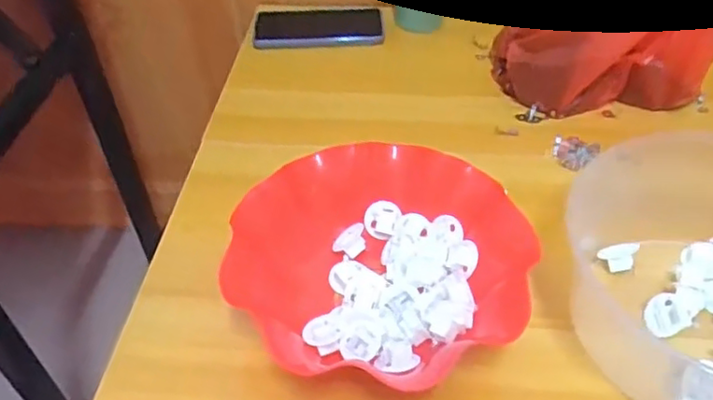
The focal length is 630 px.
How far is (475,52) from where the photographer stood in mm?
768

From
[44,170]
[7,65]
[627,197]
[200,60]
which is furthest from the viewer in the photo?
[44,170]

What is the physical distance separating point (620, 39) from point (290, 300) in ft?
1.34

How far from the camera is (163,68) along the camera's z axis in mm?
933

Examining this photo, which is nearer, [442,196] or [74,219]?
[442,196]

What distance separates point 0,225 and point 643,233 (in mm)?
985

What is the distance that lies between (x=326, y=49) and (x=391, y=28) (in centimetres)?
9.3

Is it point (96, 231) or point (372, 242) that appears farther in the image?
point (96, 231)

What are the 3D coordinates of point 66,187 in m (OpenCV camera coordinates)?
(-0.537, -0.023, 1.155)

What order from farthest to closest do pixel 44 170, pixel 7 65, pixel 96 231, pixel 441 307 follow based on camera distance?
pixel 96 231 → pixel 44 170 → pixel 7 65 → pixel 441 307

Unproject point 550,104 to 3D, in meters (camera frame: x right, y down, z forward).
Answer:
(0.202, -0.100, 0.657)

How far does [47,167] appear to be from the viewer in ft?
3.63

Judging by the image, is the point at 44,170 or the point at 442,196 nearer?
the point at 442,196

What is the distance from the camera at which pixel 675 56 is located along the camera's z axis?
2.036 ft

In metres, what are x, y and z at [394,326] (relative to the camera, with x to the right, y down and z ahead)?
(0.028, 0.094, 0.466)

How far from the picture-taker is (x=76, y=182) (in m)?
1.18

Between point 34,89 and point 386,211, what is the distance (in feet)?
1.51

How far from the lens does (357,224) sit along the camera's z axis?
21.46 inches

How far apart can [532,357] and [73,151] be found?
951 mm

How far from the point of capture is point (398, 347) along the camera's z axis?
454 millimetres

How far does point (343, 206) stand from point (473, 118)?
218 millimetres

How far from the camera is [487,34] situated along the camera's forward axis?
2.623 ft

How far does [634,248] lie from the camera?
516mm
